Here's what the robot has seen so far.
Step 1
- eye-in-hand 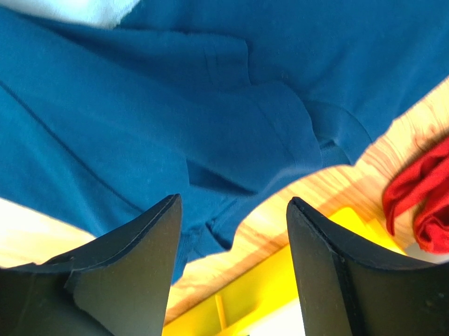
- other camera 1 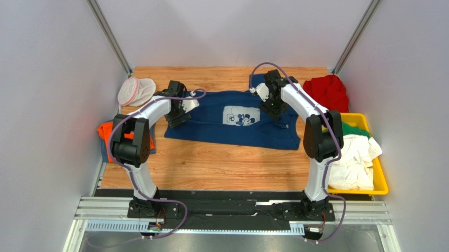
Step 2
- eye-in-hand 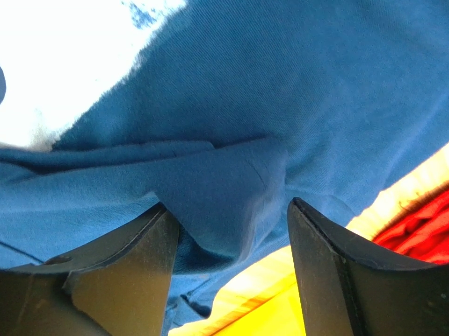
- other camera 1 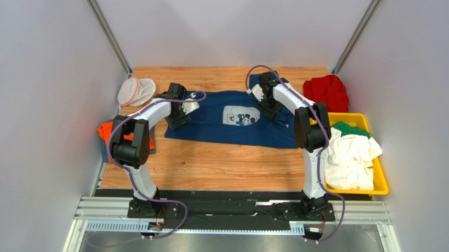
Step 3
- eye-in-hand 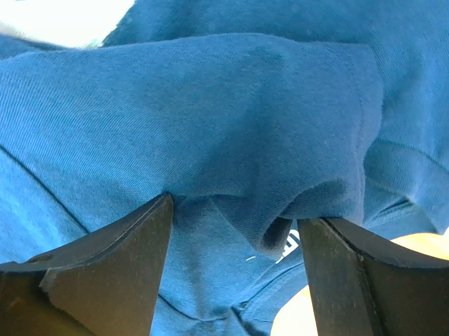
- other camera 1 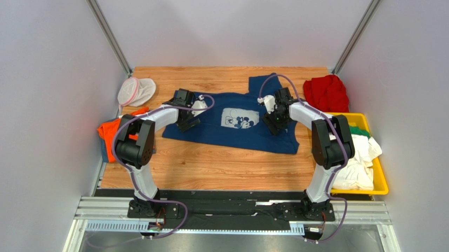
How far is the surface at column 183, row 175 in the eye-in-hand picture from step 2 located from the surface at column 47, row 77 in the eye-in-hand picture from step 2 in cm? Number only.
6.1
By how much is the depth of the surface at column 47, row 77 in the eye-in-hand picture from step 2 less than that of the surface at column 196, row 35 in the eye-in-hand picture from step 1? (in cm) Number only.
5.0
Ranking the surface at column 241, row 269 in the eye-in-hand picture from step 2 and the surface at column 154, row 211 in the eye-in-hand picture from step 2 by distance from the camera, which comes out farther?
surface at column 241, row 269 in the eye-in-hand picture from step 2
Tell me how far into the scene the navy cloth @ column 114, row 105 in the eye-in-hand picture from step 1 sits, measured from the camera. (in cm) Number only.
16.8
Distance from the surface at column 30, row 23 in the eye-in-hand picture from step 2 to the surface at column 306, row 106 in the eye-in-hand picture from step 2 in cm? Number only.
11.2
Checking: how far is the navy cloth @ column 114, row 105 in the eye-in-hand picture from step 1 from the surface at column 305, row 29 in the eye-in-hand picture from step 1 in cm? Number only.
11.6
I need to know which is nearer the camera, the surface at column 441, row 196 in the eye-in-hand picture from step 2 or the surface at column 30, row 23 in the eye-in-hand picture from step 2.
surface at column 30, row 23 in the eye-in-hand picture from step 2
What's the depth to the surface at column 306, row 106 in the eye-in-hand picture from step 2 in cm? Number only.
14.2
